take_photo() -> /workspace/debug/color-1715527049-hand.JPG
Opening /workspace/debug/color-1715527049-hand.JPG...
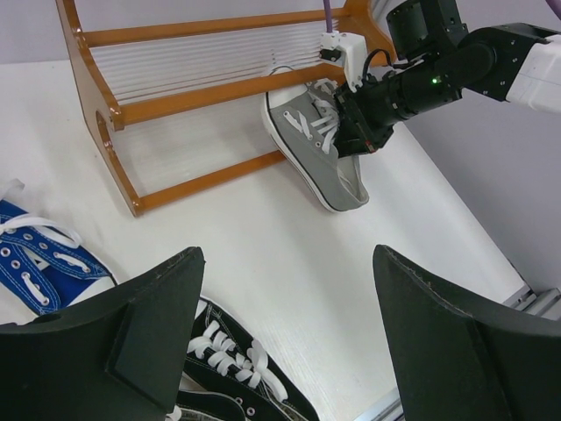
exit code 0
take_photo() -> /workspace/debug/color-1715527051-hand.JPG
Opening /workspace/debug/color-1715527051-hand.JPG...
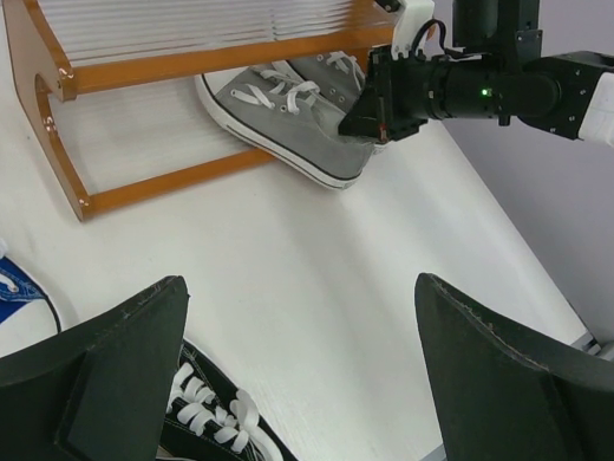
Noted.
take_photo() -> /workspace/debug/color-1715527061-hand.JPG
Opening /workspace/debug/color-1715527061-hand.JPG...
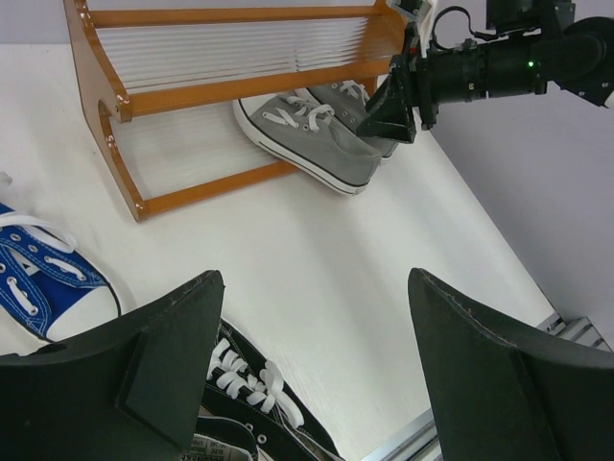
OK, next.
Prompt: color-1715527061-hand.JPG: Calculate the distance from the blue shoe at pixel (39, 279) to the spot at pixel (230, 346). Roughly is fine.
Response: 20 cm

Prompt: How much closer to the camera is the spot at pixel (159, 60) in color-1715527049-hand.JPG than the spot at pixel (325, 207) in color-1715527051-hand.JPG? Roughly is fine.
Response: 18 cm

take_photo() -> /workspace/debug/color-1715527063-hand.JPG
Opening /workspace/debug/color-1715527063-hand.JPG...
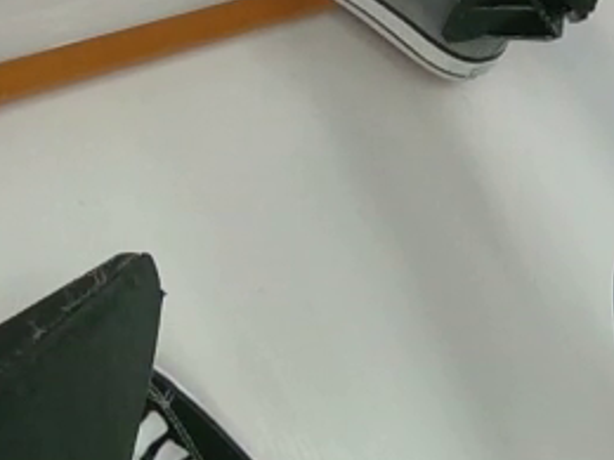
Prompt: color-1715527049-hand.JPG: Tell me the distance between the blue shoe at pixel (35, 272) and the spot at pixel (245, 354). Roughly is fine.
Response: 25 cm

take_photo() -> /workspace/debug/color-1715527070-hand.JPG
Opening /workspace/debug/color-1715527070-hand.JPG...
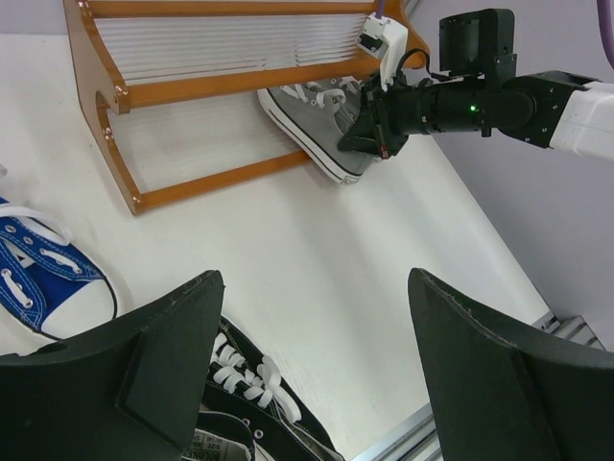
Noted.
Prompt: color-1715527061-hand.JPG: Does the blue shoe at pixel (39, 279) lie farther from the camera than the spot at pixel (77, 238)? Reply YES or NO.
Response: NO

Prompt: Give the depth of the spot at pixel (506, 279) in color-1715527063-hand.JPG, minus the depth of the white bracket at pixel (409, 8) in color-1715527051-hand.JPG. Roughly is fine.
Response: 11 cm

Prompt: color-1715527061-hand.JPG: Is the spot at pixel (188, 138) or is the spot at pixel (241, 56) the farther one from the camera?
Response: the spot at pixel (188, 138)

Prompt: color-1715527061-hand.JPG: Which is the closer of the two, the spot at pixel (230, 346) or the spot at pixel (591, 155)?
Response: the spot at pixel (230, 346)

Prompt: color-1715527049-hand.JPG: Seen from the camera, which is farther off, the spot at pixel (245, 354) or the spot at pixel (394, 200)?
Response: the spot at pixel (394, 200)

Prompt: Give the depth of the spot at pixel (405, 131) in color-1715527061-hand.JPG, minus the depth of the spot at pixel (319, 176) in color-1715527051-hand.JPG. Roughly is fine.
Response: -13 cm

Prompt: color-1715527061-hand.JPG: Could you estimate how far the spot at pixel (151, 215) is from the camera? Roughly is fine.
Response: 48 cm

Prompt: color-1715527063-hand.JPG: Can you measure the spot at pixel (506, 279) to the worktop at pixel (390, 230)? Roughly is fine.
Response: 8 cm

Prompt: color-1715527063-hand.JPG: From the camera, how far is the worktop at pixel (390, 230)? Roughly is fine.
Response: 55 cm

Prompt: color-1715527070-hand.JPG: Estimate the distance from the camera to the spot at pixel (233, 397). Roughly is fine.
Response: 37 cm

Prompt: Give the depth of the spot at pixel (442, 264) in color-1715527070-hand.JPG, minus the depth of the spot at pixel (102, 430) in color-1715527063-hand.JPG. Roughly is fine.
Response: 51 cm

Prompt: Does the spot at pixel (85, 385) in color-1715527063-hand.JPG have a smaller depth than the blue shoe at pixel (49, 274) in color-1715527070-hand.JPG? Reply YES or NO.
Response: YES

